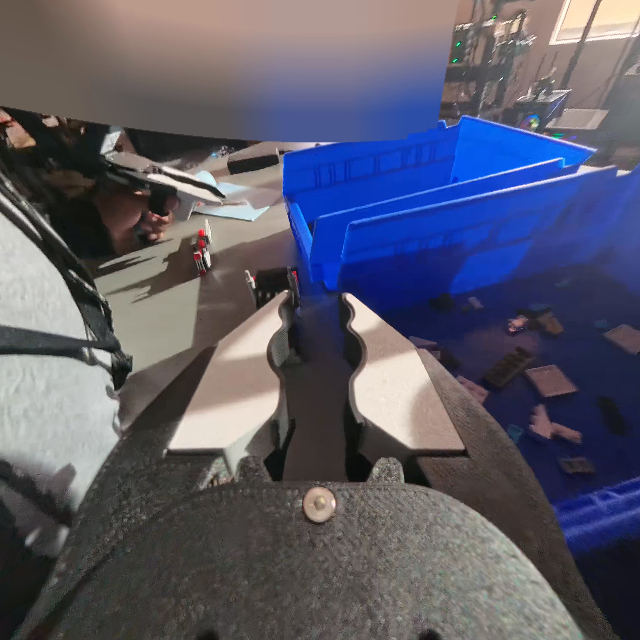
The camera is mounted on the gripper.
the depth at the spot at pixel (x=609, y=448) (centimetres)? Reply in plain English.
Measured from the camera, the spot at pixel (x=609, y=448) is 17.8 centimetres away.
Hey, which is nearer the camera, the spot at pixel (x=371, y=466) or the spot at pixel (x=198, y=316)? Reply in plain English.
Out of the spot at pixel (x=371, y=466) and the spot at pixel (x=198, y=316), closest to the camera is the spot at pixel (x=371, y=466).
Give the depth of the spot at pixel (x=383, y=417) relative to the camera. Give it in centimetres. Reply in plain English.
Judging by eye, the spot at pixel (x=383, y=417) is 7.1 centimetres from the camera.
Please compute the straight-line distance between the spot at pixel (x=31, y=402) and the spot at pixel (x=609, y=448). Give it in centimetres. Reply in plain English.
The Euclidean distance from the spot at pixel (x=31, y=402) to the spot at pixel (x=609, y=448) measures 33.9 centimetres.
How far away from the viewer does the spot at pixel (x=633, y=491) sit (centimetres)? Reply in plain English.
Judging by eye, the spot at pixel (x=633, y=491) is 10.2 centimetres from the camera.
